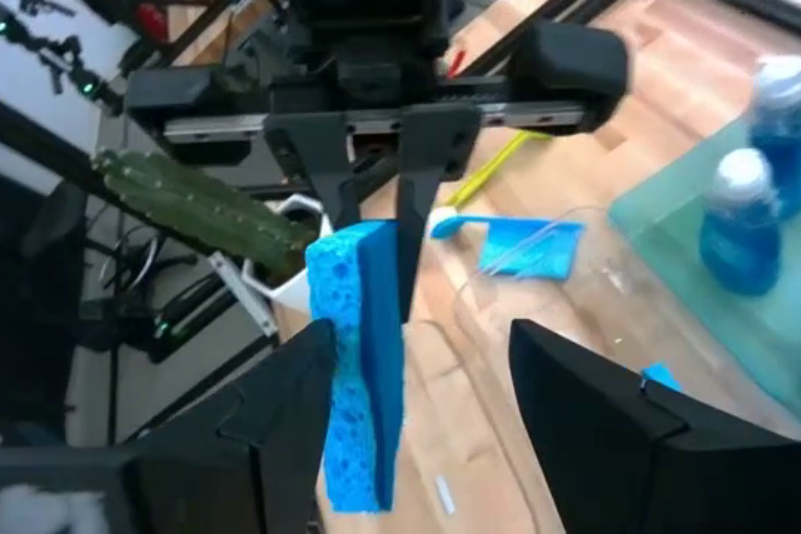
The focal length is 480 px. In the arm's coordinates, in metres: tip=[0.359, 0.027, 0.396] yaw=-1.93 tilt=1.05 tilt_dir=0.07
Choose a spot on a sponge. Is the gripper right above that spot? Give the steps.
Sponge: at (361, 373)
Spot straight below the gripper: (692, 498)
Gap right in the image: about -0.014 m
Gap up in the image: about -0.006 m (measured in the arm's xy plane; from this camera angle, the point appears above the landing spot)
Image right, in the arm's axes = (cos(yaw), sin(yaw)) = (cos(-1.93), sin(-1.93)) = (-0.352, -0.936)
Image up, in the arm's axes = (-sin(yaw), cos(yaw)) = (0.936, -0.352)
Move = gap right * image right + gap up * image up = -0.014 * (-0.352, -0.936) + (-0.006) * (0.936, -0.352) = (-0.001, 0.015) m
New position = tip + move = (0.359, 0.027) + (-0.001, 0.015) = (0.358, 0.042) m
Length of the move = sqrt((-0.001)^2 + 0.015^2) = 0.015 m
Lined up (within 0.02 m)? 0.015 < 0.02, so yes
